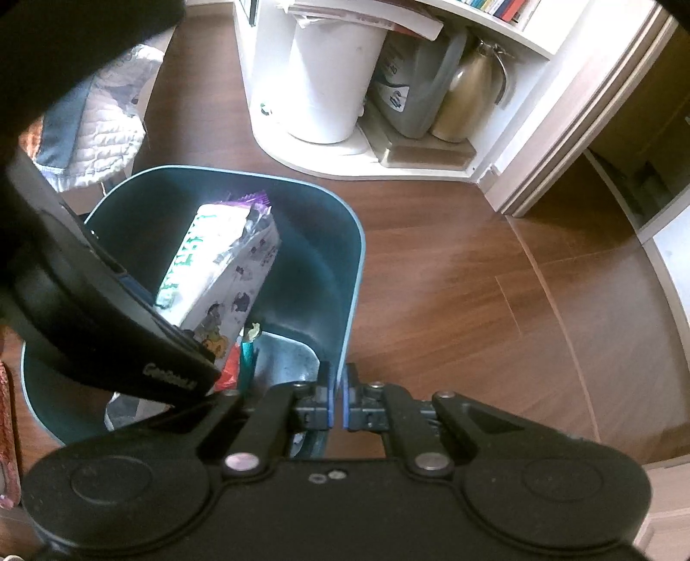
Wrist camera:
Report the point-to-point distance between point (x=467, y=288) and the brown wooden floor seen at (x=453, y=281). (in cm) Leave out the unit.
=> 3.3
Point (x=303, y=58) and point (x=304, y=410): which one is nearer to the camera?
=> point (x=304, y=410)
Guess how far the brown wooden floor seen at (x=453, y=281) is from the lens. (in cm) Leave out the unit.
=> 58.5
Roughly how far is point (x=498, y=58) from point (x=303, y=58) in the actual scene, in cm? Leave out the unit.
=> 40.0
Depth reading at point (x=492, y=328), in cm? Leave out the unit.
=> 55.9
